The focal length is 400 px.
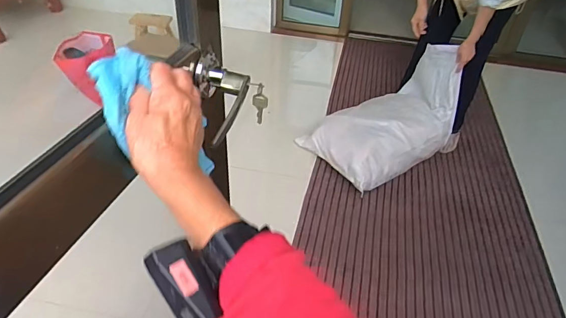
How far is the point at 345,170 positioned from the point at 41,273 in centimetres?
156.8

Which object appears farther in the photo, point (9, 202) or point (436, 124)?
point (436, 124)

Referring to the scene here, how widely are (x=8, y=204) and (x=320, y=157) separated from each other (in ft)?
5.87

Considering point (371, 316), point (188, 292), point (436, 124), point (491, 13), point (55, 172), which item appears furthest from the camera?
point (436, 124)

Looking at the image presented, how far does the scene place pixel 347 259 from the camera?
1.57 meters

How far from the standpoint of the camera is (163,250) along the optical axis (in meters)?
0.31

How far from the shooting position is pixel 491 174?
77.48 inches

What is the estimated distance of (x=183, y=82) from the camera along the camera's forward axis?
1.344ft

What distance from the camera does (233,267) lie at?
12.16 inches

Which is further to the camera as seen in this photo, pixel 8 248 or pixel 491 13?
pixel 491 13

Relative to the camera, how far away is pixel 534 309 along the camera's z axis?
1.44 meters

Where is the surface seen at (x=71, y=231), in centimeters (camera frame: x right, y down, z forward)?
(-19.7, 6.8, 37.7)

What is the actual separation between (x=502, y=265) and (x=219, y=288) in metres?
1.61

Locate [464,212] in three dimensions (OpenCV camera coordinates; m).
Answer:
(0.830, 0.243, 1.795)

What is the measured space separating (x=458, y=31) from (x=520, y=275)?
118.3cm

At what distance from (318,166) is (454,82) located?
0.74 metres

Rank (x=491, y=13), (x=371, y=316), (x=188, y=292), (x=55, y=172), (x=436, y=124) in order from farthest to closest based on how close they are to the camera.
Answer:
(x=436, y=124) > (x=491, y=13) > (x=371, y=316) > (x=55, y=172) > (x=188, y=292)

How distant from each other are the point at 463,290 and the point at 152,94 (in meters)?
1.47

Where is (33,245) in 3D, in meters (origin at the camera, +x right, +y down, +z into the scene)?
(-0.208, 0.072, 0.339)

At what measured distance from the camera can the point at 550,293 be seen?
1453 mm

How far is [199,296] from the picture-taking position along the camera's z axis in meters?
0.30

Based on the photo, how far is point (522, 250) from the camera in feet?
5.33

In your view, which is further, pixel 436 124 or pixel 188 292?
pixel 436 124
